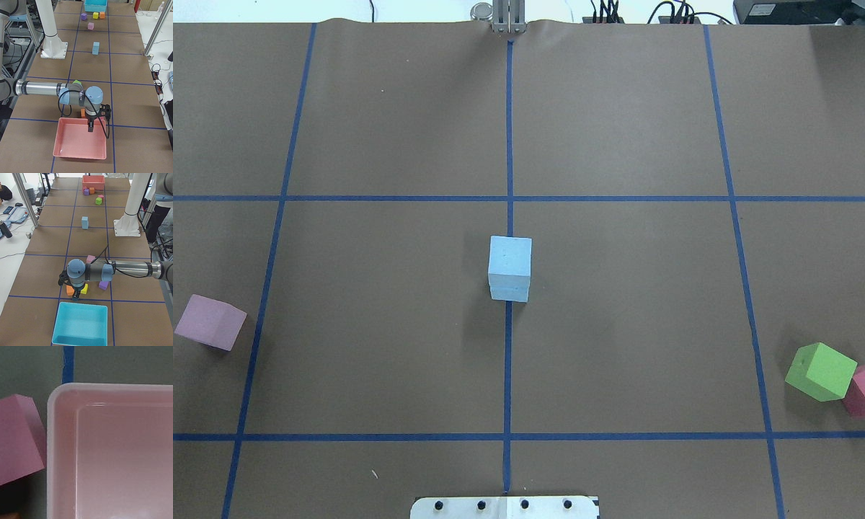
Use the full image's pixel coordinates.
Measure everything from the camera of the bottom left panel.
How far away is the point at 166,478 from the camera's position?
32.7cm

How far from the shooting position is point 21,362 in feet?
1.078

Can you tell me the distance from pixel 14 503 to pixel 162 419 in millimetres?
158

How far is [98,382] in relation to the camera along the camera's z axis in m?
0.327

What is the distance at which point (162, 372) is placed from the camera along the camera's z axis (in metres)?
0.323

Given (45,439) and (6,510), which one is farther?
(6,510)

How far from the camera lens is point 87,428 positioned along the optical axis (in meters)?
0.327

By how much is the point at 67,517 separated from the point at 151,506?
0.082 meters

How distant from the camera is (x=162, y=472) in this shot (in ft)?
1.071

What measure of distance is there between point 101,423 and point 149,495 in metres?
0.081

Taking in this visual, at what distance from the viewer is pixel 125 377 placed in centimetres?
32.5

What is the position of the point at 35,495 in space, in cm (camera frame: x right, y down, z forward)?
(-4.7, 5.8, 33.5)

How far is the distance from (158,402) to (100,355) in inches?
2.70

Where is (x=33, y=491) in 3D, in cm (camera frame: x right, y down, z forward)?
(-4.9, 5.4, 33.5)

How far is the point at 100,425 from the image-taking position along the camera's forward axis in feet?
1.072
